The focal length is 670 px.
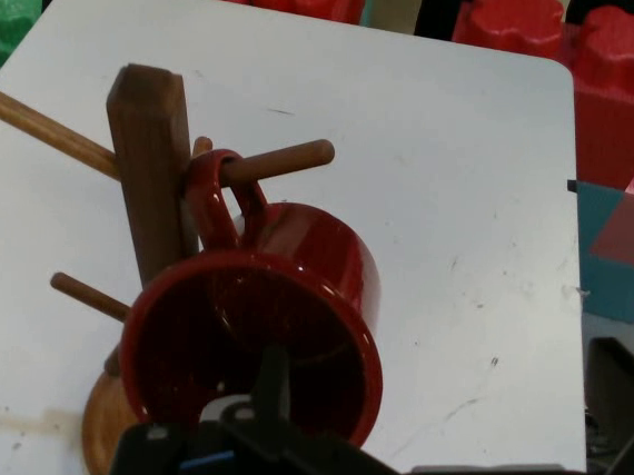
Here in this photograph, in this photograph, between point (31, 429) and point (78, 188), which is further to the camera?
point (78, 188)

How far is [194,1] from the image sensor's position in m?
0.777

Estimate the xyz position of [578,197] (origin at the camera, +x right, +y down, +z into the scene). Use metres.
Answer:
(0.384, -0.059, 0.997)

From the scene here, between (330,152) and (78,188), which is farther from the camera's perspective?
(78,188)

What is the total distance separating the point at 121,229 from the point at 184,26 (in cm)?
28.5

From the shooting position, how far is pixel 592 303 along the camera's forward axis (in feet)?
3.914

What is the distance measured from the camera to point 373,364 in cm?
23.8

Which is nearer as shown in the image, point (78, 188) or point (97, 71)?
point (78, 188)

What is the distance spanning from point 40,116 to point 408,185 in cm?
42.9

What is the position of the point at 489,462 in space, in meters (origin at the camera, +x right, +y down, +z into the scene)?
(0.122, 0.159, 0.479)

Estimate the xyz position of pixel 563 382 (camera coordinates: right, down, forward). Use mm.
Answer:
(189, 111, 520)

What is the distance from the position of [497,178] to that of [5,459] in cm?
47.4

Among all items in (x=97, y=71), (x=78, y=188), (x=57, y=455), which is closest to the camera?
(x=57, y=455)

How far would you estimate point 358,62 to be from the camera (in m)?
0.733

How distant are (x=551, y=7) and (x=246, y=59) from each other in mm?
429

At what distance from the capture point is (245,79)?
0.706m

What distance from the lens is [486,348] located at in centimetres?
53.3

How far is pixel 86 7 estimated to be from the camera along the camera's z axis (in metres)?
0.757

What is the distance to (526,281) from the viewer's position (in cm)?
57.4

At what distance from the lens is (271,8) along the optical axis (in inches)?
35.41

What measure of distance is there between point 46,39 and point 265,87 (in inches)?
9.45

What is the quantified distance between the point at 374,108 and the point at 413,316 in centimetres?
24.6

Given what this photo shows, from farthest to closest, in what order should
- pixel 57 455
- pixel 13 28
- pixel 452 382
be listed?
pixel 13 28, pixel 452 382, pixel 57 455
